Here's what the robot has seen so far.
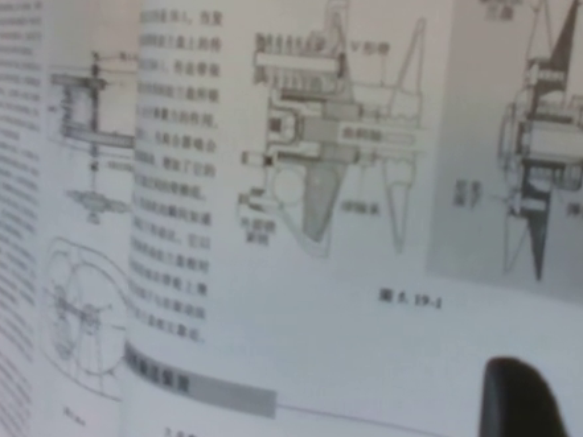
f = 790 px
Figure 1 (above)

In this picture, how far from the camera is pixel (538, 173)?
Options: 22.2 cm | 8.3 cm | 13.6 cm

13.6 cm

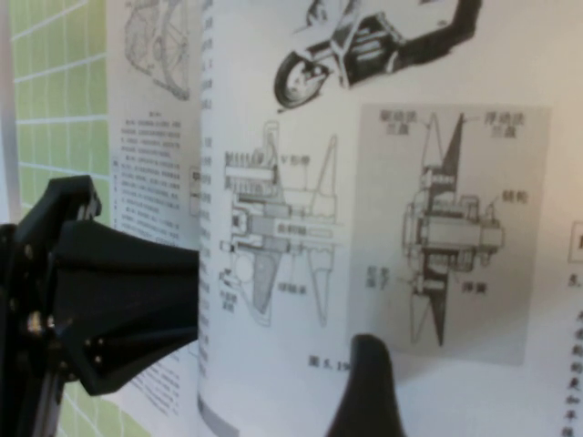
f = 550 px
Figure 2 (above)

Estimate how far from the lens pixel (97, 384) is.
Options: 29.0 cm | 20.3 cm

20.3 cm

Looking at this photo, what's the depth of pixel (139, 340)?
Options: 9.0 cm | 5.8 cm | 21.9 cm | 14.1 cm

21.9 cm

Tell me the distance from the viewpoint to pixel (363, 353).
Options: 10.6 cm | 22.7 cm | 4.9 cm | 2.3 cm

10.6 cm

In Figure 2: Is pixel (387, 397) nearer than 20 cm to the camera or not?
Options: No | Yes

Yes

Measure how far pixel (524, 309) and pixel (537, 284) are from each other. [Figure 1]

0.5 cm

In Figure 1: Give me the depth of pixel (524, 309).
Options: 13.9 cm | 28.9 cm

13.9 cm

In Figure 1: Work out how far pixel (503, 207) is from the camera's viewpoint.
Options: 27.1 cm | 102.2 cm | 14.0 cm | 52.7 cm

14.0 cm

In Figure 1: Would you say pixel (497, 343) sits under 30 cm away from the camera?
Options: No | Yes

Yes

